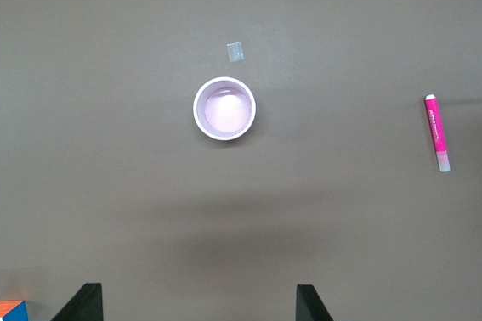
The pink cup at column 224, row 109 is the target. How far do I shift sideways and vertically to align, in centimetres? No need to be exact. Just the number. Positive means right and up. [+2, +13]
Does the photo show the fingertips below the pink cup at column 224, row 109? yes
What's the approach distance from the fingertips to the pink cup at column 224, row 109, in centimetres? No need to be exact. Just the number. 41
